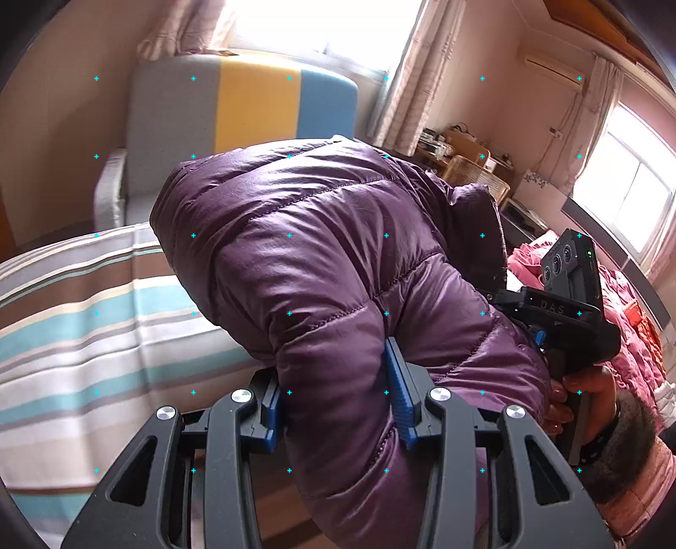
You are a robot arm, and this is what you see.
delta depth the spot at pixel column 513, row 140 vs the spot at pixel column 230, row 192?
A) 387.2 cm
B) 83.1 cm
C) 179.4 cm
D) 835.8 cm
C)
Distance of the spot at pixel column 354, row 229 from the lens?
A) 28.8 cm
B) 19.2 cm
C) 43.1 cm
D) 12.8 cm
D)
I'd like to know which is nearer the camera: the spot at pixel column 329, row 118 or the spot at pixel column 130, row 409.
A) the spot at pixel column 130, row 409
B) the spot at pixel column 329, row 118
A)
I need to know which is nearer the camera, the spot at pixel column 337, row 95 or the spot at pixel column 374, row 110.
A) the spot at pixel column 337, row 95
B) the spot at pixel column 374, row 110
A)
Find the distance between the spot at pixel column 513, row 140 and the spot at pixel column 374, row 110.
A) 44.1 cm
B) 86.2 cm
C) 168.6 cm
C)
